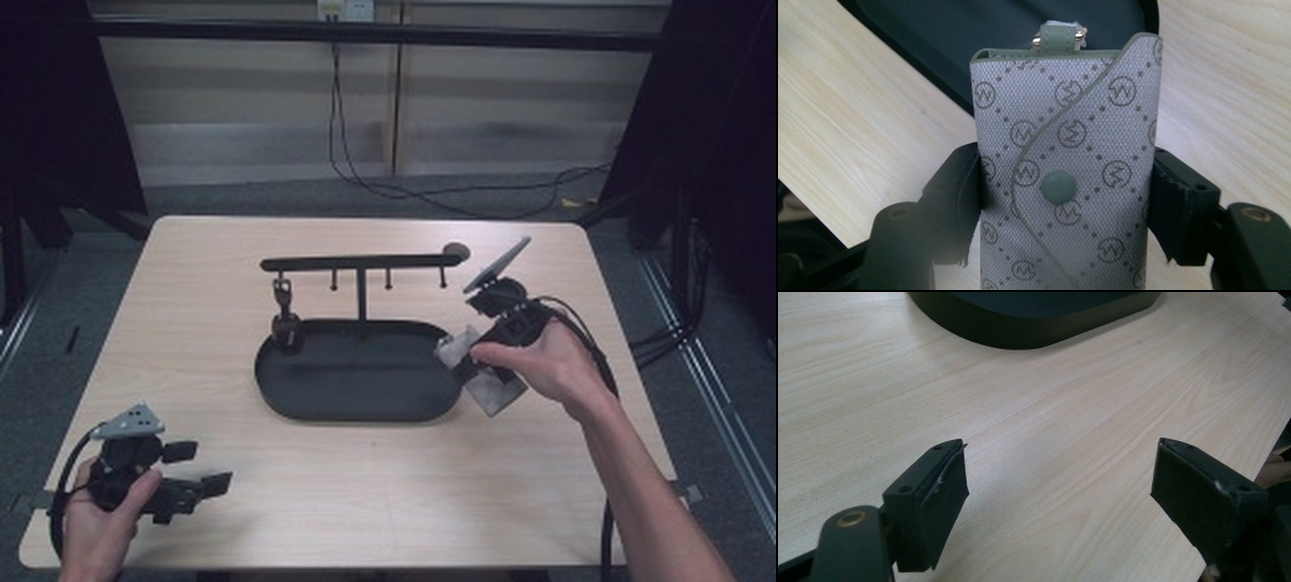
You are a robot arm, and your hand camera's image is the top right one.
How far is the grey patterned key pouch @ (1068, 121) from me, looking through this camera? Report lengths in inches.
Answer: The depth is 3.0 inches.
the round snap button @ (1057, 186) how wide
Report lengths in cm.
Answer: Best guess: 1.0 centimeters.
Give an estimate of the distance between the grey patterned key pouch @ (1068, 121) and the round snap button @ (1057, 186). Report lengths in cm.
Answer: About 2.0 centimeters apart.
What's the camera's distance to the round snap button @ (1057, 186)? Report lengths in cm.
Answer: The camera is 7.8 centimeters from the round snap button @ (1057, 186).
